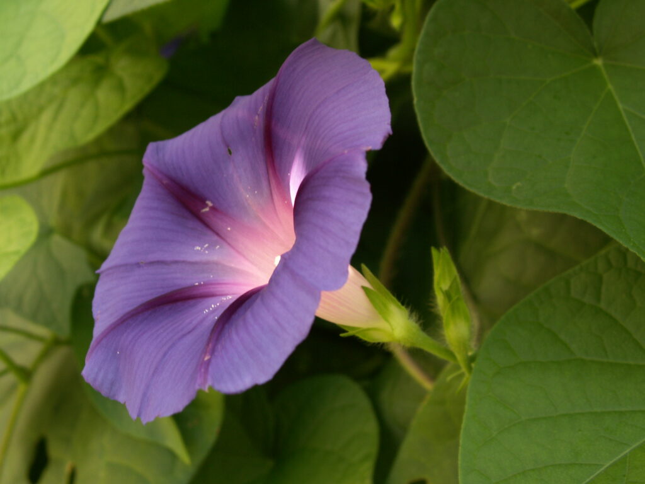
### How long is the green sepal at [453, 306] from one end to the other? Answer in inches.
0.7 in

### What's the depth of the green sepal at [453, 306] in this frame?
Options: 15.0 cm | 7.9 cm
15.0 cm

